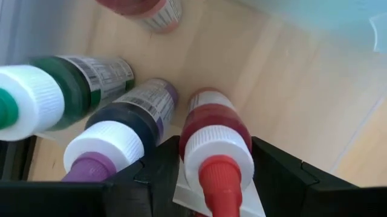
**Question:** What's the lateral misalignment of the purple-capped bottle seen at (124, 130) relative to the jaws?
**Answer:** Left by 3.8 cm.

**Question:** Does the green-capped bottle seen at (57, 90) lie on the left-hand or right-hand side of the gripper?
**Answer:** Left.

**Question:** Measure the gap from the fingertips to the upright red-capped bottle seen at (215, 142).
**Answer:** 4.1 cm.

